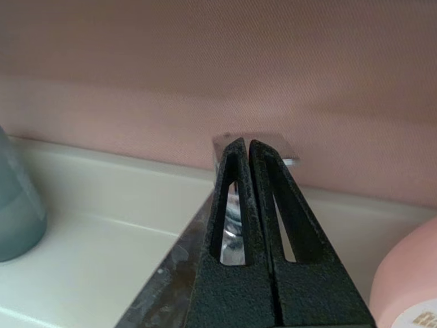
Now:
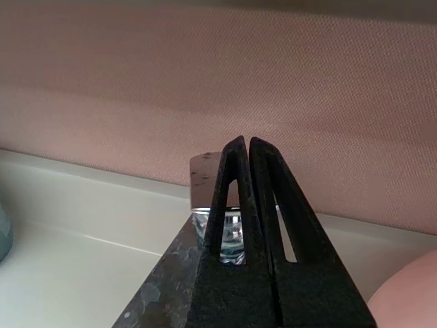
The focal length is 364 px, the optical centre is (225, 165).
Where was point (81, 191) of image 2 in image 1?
[110, 177]
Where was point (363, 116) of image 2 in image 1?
[368, 97]
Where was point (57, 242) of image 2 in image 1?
[87, 226]
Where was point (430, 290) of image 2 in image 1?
[431, 250]
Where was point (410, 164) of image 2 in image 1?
[414, 142]
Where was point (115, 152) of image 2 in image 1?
[141, 140]
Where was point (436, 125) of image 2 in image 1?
[436, 103]
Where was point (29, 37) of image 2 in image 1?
[64, 35]
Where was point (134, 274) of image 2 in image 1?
[158, 254]
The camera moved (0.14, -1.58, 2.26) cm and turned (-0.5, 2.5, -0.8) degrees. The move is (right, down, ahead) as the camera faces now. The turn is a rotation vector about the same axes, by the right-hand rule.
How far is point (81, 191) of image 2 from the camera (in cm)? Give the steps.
In image 1: (110, 177)
Lens distortion: small
With the camera's turn undone = (110, 177) rotated by (0.5, -2.5, 0.8) degrees = (92, 172)
Parallax in y = 172 - 191 = -19 px
Pixels from centre = 172 - 165 = 7 px
Depth = (focal length × move down - pixels from centre × move ahead) / parallax = (364 × (-1.58) - 7 × 2.26) / (-19) = (-575.12 - 15.82) / (-19) = -590.94 / (-19) = 31.1 cm
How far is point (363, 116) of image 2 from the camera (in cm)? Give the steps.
In image 1: (368, 97)
Lens distortion: small
With the camera's turn undone = (368, 97) rotated by (0.5, -2.5, 0.8) degrees = (351, 97)
Parallax in y = 97 - 116 = -19 px
Pixels from centre = 97 - 165 = -68 px
Depth = (focal length × move down - pixels from centre × move ahead) / parallax = (364 × (-1.58) - (-68) × 2.26) / (-19) = (-575.12 - (-153.68)) / (-19) = -421.44 / (-19) = 22.2 cm
